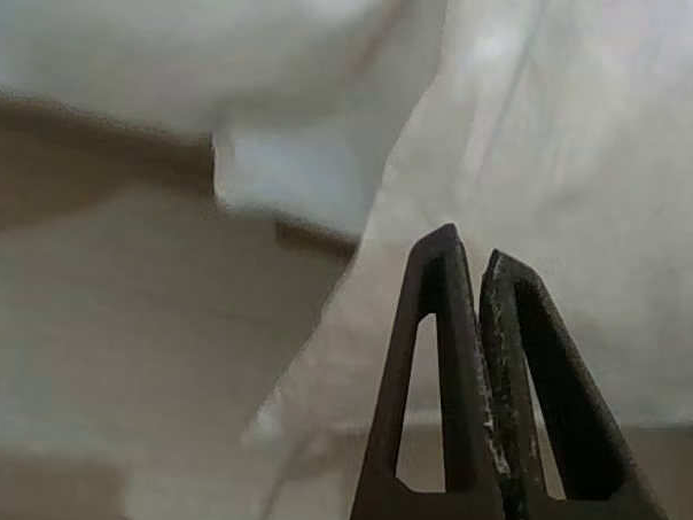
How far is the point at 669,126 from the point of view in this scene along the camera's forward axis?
0.583ft

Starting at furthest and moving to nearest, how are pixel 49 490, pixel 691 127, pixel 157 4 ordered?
pixel 49 490
pixel 157 4
pixel 691 127

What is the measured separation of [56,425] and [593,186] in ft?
1.733

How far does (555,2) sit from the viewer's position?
0.170m

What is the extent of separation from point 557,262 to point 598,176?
0.034m

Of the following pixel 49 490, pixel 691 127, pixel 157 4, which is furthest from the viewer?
pixel 49 490

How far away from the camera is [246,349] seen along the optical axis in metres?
0.643

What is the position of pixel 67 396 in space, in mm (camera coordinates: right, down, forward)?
(-221, 110, 614)

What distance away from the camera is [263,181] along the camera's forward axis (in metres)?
0.330

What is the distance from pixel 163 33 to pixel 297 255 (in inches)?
17.19

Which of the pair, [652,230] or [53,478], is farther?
[53,478]

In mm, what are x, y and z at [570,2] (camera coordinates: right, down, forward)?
(52, -59, 169)

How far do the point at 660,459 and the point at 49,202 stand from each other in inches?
23.45

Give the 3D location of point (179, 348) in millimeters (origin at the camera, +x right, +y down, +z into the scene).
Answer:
(-137, 75, 637)

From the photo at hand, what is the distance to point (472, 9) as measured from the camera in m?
0.178

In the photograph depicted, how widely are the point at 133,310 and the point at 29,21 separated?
0.423 metres

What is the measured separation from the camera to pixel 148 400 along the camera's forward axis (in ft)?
2.034

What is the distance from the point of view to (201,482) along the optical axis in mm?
603

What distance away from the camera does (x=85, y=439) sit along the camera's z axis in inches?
23.80

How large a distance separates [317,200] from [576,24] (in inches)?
6.95

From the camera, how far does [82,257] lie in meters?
0.653

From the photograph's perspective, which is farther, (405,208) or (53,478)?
(53,478)
